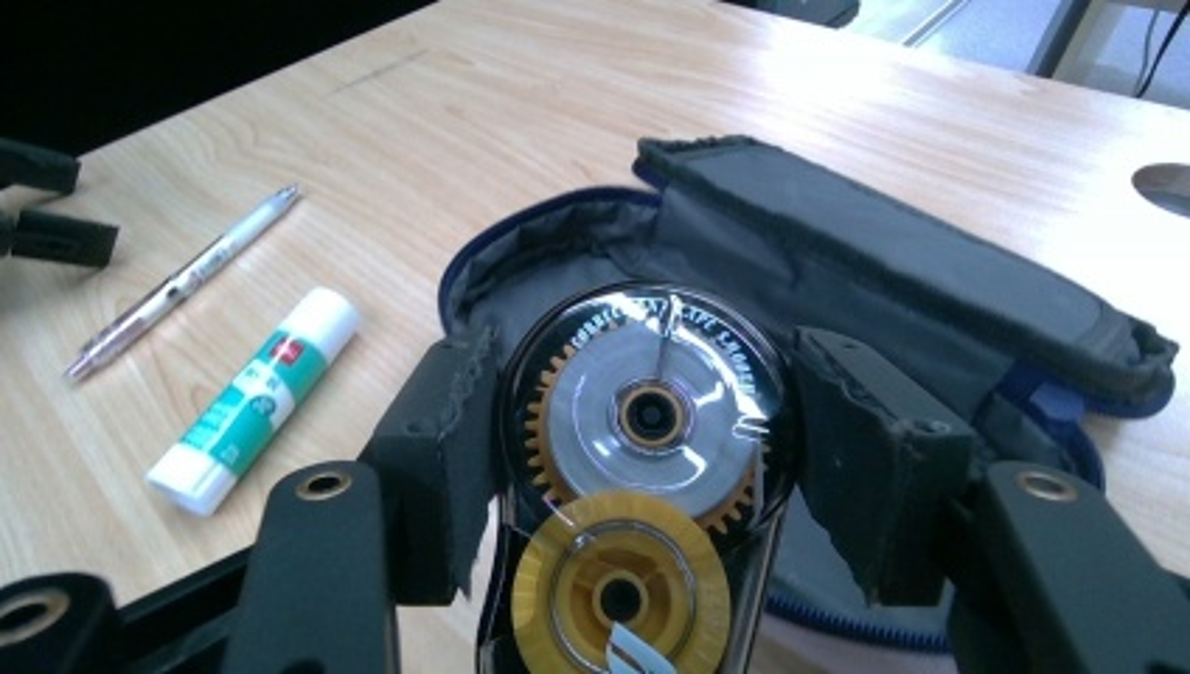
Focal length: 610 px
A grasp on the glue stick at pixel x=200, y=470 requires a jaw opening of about 24 millimeters.
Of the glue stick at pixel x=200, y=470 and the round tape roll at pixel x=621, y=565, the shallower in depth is the round tape roll.
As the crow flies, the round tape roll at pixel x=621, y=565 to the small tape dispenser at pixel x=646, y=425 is 20 millimeters.
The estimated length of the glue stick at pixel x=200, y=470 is 95 millimeters.
